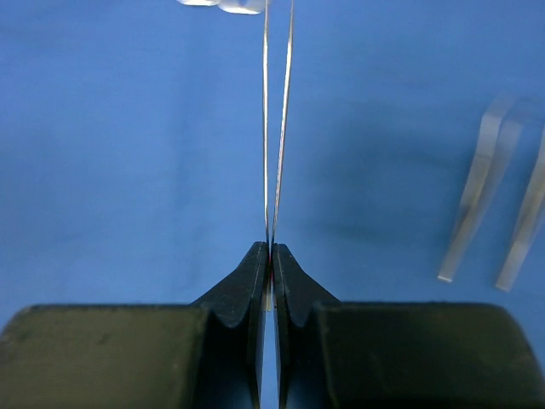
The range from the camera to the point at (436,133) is 201 millimetres.
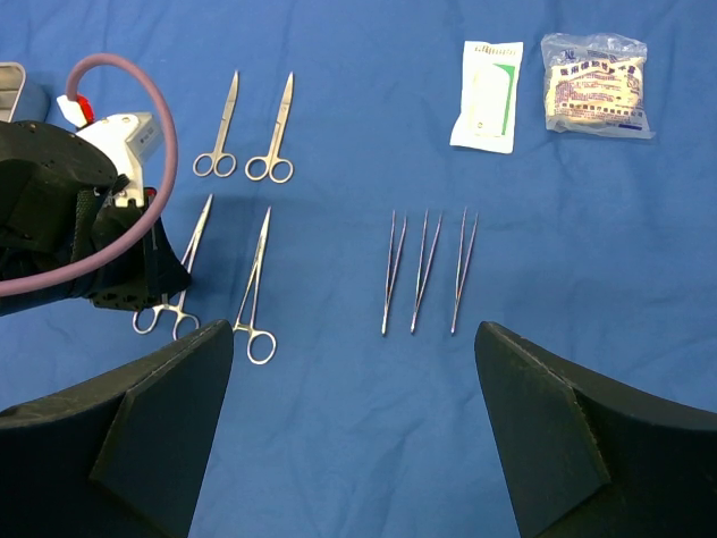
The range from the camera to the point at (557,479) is 87 millimetres.
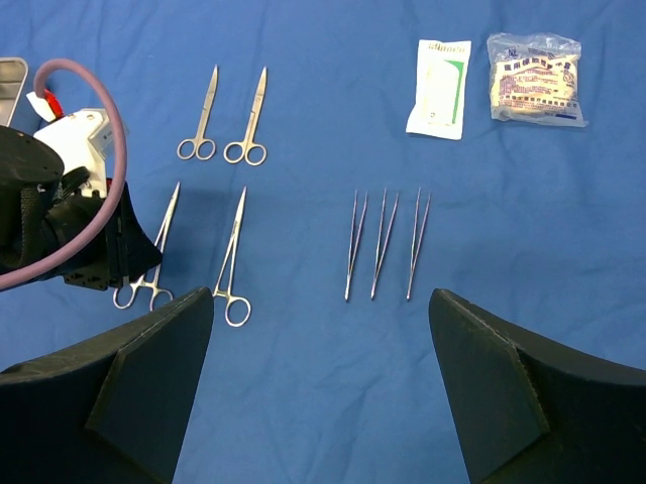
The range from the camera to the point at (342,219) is 431 millimetres.
